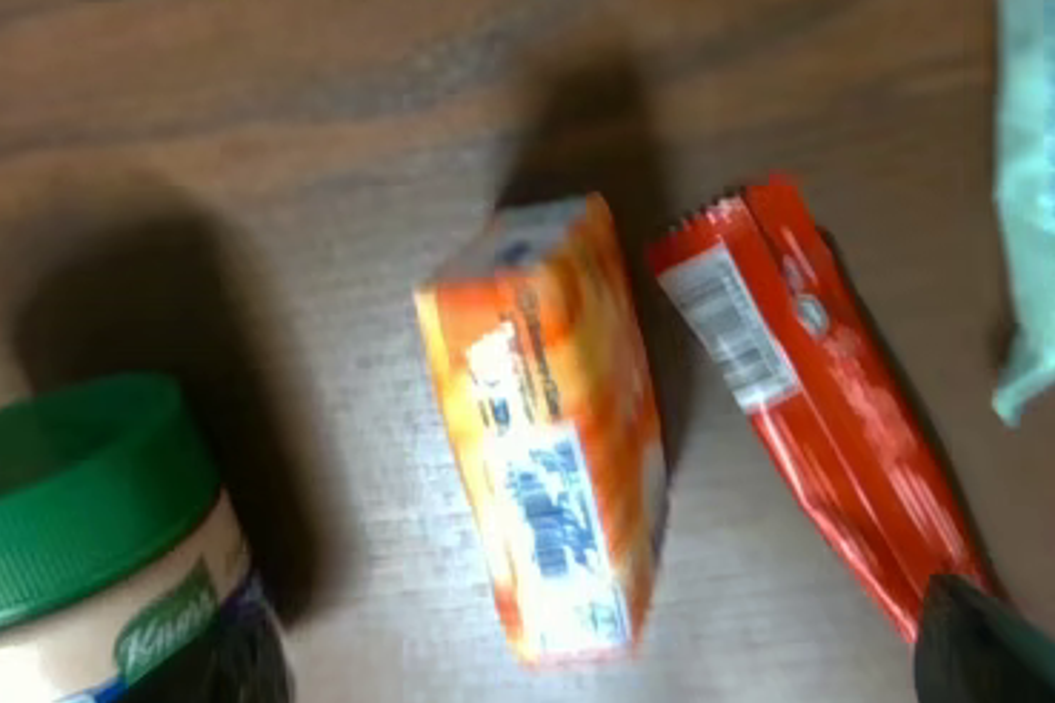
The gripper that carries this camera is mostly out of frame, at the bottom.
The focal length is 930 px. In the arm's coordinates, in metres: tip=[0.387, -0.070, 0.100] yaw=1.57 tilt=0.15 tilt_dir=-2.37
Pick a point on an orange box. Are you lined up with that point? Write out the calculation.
Orange box: at (524, 315)
Spot straight below the gripper: (621, 412)
Offset right in the image ≈ -0.015 m
Offset up in the image ≈ 0.020 m
Image right, in the arm's axes = (cos(yaw), sin(yaw)) = (cos(1.57), sin(1.57)) = (0.001, 1.000)
Image up, in the arm's axes = (-sin(yaw), cos(yaw)) = (-1.000, 0.001)
Move = offset right · image right + offset up · image up = -0.015 · (0.001, 1.000) + 0.020 · (-1.000, 0.001) = (-0.020, -0.015) m
Goal = tip + move = (0.387, -0.070) + (-0.020, -0.015) = (0.367, -0.085) m
Distance to move = √((-0.020)² + (-0.015)²) = 0.025 m
Lined up (within 0.02 m)? 0.025 ≥ 0.02, so no
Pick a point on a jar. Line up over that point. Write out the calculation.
Jar: at (44, 538)
Spot straight below the gripper: (621, 412)
Offset right in the image ≈ -0.102 m
Offset up in the image ≈ -0.024 m
Image right, in the arm's axes = (cos(yaw), sin(yaw)) = (cos(1.57), sin(1.57)) = (0.001, 1.000)
Image up, in the arm's axes = (-sin(yaw), cos(yaw)) = (-1.000, 0.001)
Move = offset right · image right + offset up · image up = -0.102 · (0.001, 1.000) + (-0.024) · (-1.000, 0.001) = (0.024, -0.102) m
Goal = tip + move = (0.387, -0.070) + (0.024, -0.102) = (0.411, -0.172) m
Distance to move = √(0.024² + (-0.102)²) = 0.105 m
Lined up to begin with (within 0.02 m)? 0.105 ≥ 0.02, so no
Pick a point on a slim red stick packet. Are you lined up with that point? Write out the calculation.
Slim red stick packet: at (747, 272)
Spot straight below the gripper: (621, 412)
Offset right in the image ≈ 0.023 m
Offset up in the image ≈ 0.014 m
Image right, in the arm's axes = (cos(yaw), sin(yaw)) = (cos(1.57), sin(1.57)) = (0.001, 1.000)
Image up, in the arm's axes = (-sin(yaw), cos(yaw)) = (-1.000, 0.001)
Move = offset right · image right + offset up · image up = 0.023 · (0.001, 1.000) + 0.014 · (-1.000, 0.001) = (-0.014, 0.023) m
Goal = tip + move = (0.387, -0.070) + (-0.014, 0.023) = (0.373, -0.047) m
Distance to move = √((-0.014)² + 0.023²) = 0.027 m
Lined up (within 0.02 m)? 0.027 ≥ 0.02, so no
